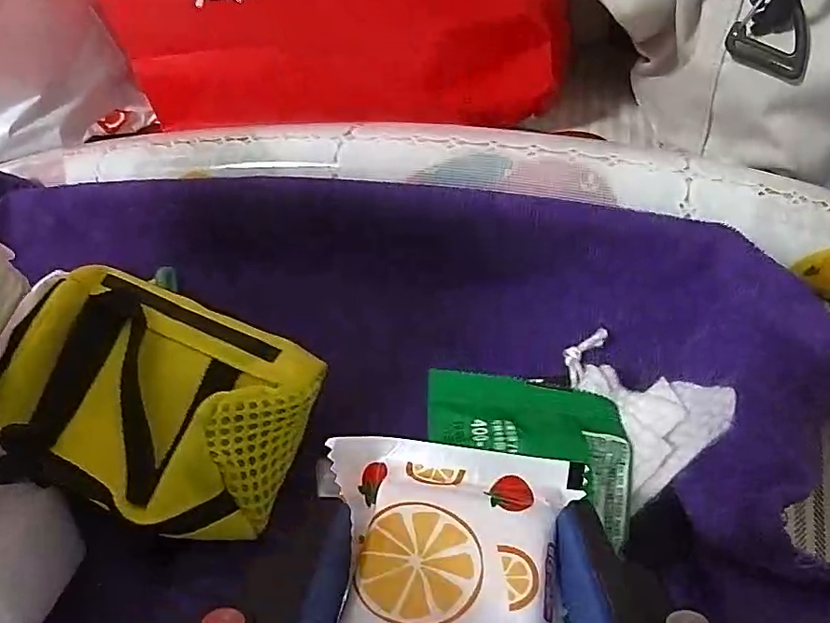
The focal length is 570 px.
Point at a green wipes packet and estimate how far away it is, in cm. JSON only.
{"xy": [471, 409], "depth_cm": 13.8}
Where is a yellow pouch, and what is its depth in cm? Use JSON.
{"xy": [139, 401], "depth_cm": 15.4}
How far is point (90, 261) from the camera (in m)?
0.210
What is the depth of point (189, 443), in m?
0.144
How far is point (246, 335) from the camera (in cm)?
16.9
